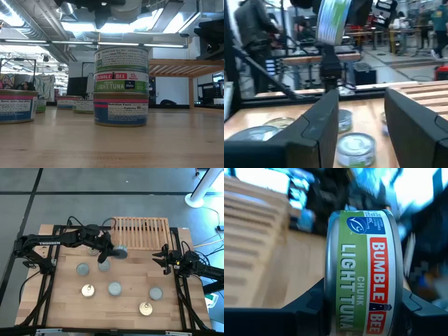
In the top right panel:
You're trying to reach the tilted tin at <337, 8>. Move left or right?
left
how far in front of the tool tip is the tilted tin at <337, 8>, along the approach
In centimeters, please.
20.4
